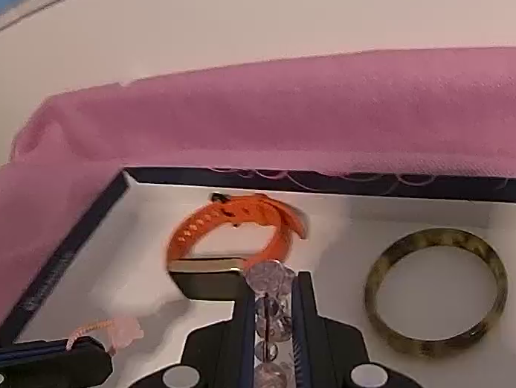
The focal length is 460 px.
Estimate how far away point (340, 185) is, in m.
0.222
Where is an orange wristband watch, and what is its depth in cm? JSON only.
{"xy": [202, 279], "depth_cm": 21.5}
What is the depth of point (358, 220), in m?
0.226
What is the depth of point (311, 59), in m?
0.293
